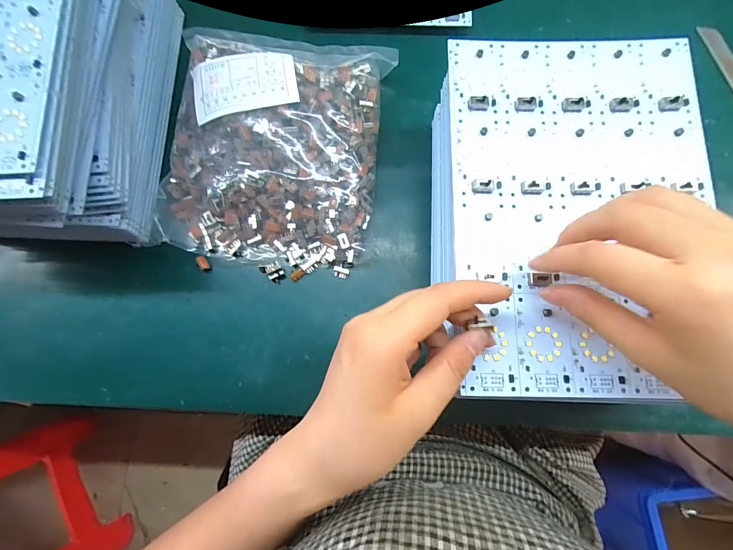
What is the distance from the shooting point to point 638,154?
0.233m

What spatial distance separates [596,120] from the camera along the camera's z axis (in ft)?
0.783

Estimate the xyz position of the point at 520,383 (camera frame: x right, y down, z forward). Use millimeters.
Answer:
(90, 63, 205)

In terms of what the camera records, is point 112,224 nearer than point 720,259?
No

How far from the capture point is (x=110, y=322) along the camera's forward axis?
300mm

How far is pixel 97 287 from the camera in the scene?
1.004 feet

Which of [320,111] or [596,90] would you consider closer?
[596,90]

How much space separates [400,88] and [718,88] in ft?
0.983

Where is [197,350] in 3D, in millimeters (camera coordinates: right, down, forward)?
(-141, 63, 294)

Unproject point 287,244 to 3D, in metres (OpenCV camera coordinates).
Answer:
(-0.068, -0.026, 0.304)

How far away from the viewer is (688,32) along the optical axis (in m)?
0.348

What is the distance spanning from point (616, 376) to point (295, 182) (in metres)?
0.261

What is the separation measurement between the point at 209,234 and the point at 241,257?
33mm

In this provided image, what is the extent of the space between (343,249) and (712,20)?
1.406 feet

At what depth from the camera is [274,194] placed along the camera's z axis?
298 mm

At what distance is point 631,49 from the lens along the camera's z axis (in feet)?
0.810

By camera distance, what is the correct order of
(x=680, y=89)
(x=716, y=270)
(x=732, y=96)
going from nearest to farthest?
(x=716, y=270), (x=680, y=89), (x=732, y=96)

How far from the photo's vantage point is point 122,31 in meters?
0.289

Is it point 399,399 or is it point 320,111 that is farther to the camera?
point 320,111

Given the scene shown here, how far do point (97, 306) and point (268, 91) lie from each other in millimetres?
233

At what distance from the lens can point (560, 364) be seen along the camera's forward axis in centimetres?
20.8

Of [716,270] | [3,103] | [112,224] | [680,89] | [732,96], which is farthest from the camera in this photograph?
[732,96]

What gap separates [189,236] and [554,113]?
0.297 m
